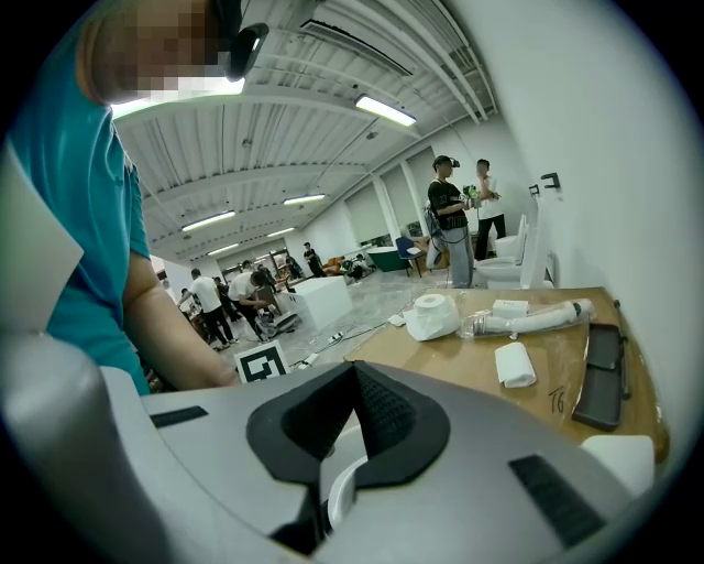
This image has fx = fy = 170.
Relative to the camera, the point at column 215, row 195 sits at a depth of 2.36 metres.
Relative to the camera, the point at column 455, row 321 sits at a depth of 0.47 metres.
Relative to the camera, the point at column 283, row 336 sits at a depth of 2.36 metres.
